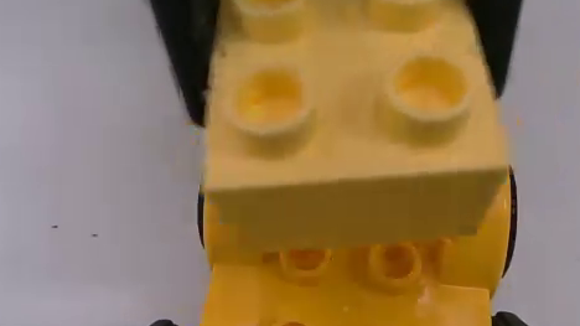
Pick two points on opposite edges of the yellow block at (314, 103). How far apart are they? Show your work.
Actual span ≈ 3.1 cm
Edges: (208, 113), (491, 88)
Apparent span = √((491 − 208)² + (113 − 88)²) = 284 px
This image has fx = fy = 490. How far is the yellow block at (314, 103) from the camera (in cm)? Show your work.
Depth = focal length × actual span / apparent span = 490 × 3.1 / 284 = 5.3 cm
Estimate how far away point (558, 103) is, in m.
0.138
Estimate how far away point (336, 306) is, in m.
0.084
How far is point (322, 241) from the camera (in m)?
0.062
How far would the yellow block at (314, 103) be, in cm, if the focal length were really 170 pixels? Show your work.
Depth = focal length × actual span / apparent span = 170 × 3.1 / 284 = 1.9 cm
